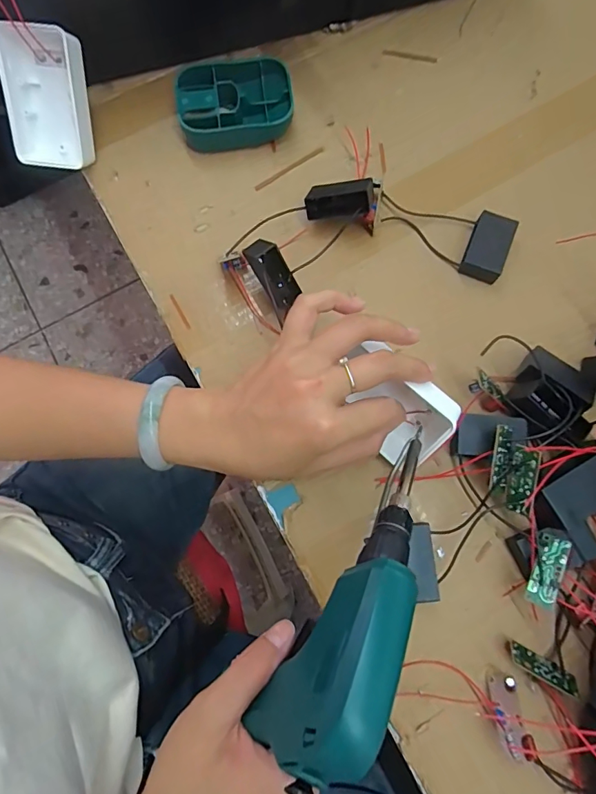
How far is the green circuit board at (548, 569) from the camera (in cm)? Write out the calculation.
Edge pixels: (556, 530), (540, 607)
Actual size ≈ 4.8 cm
Size in the image = √((556 − 540)² + (607 − 530)²) = 79 px
Focal length ≈ 460 px
Depth = focal length × actual size ÷ size in the image = 460 × 4.8 ÷ 79 = 27.9 cm
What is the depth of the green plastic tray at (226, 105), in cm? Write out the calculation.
Edge pixels: (174, 103), (293, 103)
Actual size ≈ 9.9 cm
Size in the image = 293 − 174 = 119 px
Depth = focal length × actual size ÷ size in the image = 460 × 9.9 ÷ 119 = 38.3 cm
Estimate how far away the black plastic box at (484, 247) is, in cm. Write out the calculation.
Edge pixels: (501, 215), (476, 280)
Actual size ≈ 5.4 cm
Size in the image = √((501 − 476)² + (280 − 215)²) = 70 px
Depth = focal length × actual size ÷ size in the image = 460 × 5.4 ÷ 70 = 35.5 cm
